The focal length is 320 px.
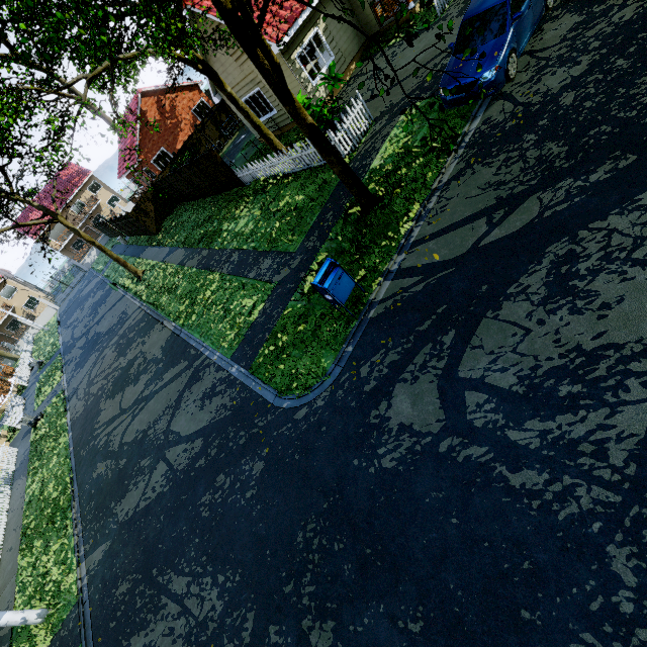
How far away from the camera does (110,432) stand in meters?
12.6

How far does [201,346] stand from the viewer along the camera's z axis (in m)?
11.6

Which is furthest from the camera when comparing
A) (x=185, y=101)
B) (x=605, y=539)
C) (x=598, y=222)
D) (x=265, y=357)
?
(x=185, y=101)

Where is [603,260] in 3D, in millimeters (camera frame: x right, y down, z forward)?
(4172, -943, 4828)

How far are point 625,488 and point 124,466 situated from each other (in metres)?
12.4

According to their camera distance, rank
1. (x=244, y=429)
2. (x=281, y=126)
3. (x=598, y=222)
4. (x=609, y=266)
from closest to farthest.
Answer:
1. (x=609, y=266)
2. (x=598, y=222)
3. (x=244, y=429)
4. (x=281, y=126)

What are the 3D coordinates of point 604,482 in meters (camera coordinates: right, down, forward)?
(3.16, 1.79, 3.64)

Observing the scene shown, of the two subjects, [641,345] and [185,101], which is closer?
[641,345]

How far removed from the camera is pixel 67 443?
1489 centimetres

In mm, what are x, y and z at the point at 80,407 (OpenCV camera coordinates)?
(-12377, 4297, 16469)

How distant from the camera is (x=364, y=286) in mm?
7699

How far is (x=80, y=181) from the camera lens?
50188 mm

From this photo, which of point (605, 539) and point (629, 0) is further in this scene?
point (629, 0)

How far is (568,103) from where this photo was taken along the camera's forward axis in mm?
6801

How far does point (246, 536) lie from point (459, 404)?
4750 mm

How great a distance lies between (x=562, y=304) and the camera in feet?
15.9

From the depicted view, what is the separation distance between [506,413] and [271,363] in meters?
5.51

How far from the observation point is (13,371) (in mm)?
32969

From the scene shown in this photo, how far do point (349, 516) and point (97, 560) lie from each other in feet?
27.1

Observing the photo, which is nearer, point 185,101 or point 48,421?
point 48,421

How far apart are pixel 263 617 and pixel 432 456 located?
3.81 m

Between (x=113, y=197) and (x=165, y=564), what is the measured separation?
6166 centimetres

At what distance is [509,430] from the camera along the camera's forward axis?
446cm
